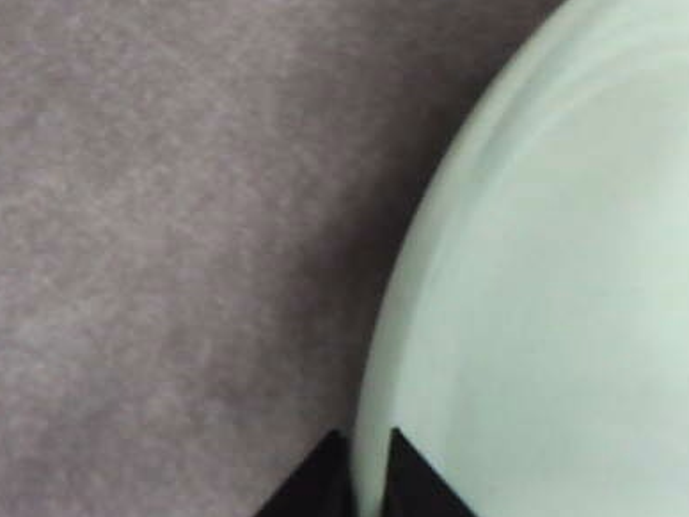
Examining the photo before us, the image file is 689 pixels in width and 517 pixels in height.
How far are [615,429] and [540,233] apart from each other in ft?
0.145

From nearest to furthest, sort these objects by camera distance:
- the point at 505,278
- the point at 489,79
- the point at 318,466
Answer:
the point at 318,466, the point at 505,278, the point at 489,79

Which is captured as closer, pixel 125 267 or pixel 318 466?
pixel 318 466

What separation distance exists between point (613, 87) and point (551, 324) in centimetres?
4.5

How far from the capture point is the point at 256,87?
157 millimetres

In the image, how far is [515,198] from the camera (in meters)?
0.142

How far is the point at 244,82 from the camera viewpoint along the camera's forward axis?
0.514 ft

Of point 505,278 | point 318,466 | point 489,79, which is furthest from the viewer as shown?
point 489,79

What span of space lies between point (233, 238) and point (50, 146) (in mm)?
38

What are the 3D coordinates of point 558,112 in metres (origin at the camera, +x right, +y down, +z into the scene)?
(0.038, -0.026, 0.142)

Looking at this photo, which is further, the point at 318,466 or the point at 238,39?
the point at 238,39

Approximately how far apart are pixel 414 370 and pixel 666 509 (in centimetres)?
7.0

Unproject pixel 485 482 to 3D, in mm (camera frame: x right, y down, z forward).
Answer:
(26, 41, 146)

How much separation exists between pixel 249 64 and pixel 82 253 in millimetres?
48

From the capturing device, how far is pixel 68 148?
0.152 m

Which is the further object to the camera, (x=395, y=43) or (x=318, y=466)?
(x=395, y=43)

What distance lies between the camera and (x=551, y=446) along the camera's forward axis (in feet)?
0.503

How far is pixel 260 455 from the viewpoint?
160mm

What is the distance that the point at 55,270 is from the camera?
0.153 m

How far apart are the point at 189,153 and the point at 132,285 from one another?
0.027 metres

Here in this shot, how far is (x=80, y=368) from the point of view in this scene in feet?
0.505

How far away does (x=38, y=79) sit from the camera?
152mm

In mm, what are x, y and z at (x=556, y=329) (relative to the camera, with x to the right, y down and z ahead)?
(40, 14, 152)
